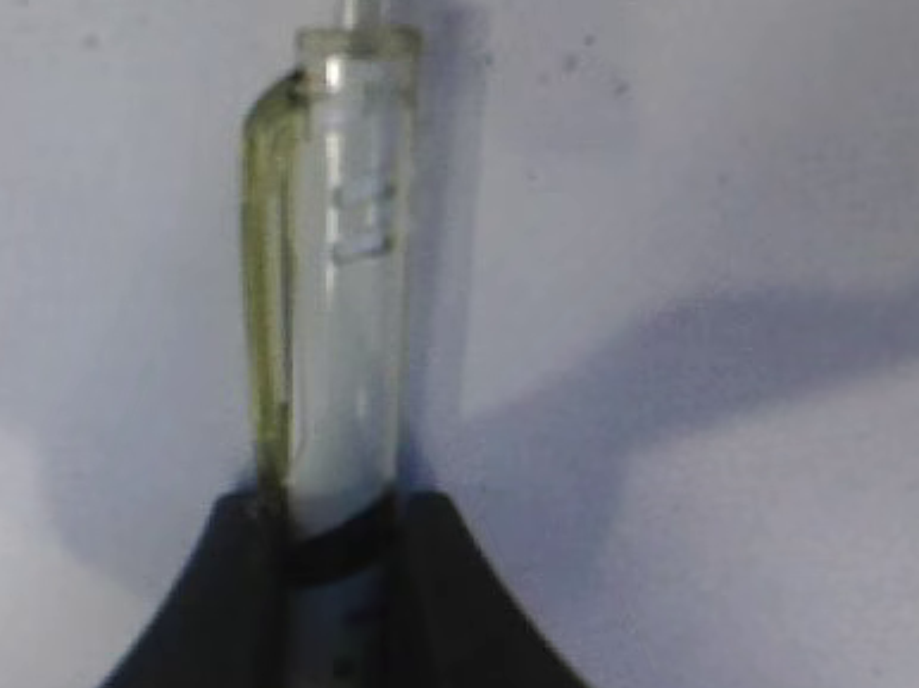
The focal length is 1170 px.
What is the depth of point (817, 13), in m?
0.108
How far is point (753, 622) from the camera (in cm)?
12.7
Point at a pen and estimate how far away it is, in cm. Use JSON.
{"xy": [329, 132], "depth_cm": 10.3}
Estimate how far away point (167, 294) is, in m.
0.117
